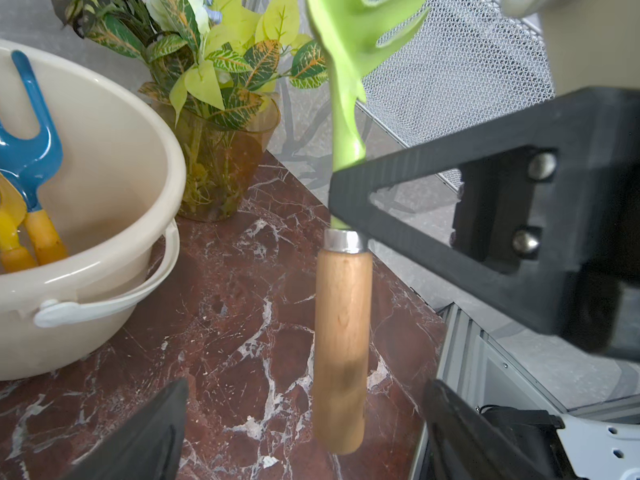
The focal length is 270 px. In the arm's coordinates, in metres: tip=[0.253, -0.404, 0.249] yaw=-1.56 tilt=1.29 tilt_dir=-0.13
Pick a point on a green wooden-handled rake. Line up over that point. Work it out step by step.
Green wooden-handled rake: at (343, 334)
Spot straight below the gripper: (191, 478)
Offset right in the picture: about 0.010 m
Offset up in the picture: about 0.018 m
Picture right, in the arm's axes = (cos(yaw), sin(yaw)) = (cos(-1.56), sin(-1.56)) = (0.011, -1.000)
Picture up, in the arm's axes = (-sin(yaw), cos(yaw)) = (1.000, 0.011)
Move = offset right * picture right + offset up * picture up = 0.010 * (0.011, -1.000) + 0.018 * (1.000, 0.011) = (0.018, -0.010) m
Target = tip + move = (0.253, -0.404) + (0.018, -0.010) = (0.271, -0.414) m
Length of the move = sqrt(0.018^2 + (-0.010)^2) = 0.021 m
Lined up already (within 0.02 m)? 0.021 >= 0.02, so no
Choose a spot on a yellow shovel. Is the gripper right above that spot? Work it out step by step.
Yellow shovel: at (9, 205)
Spot straight below the gripper: (191, 478)
Offset right in the picture: about -0.198 m
Offset up in the picture: about 0.139 m
Picture right, in the arm's axes = (cos(yaw), sin(yaw)) = (cos(-1.56), sin(-1.56)) = (0.011, -1.000)
Picture up, in the arm's axes = (-sin(yaw), cos(yaw)) = (1.000, 0.011)
Move = offset right * picture right + offset up * picture up = -0.198 * (0.011, -1.000) + 0.139 * (1.000, 0.011) = (0.137, 0.200) m
Target = tip + move = (0.253, -0.404) + (0.137, 0.200) = (0.390, -0.204) m
Length of the move = sqrt(0.137^2 + 0.200^2) = 0.242 m
Lined up (within 0.02 m)? 0.242 >= 0.02, so no
